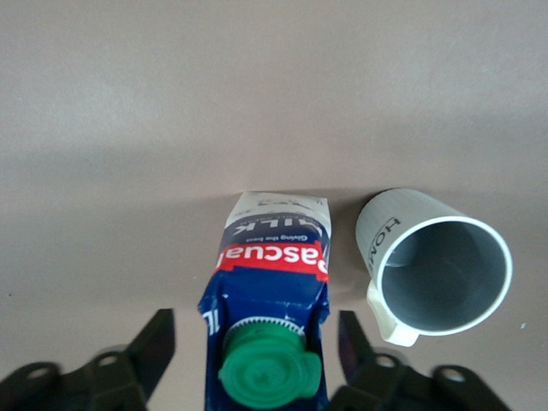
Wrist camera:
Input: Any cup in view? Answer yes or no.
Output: yes
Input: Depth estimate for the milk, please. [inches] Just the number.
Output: 5
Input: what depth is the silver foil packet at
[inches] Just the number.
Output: silver foil packet not found
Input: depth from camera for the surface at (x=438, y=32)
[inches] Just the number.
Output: 10
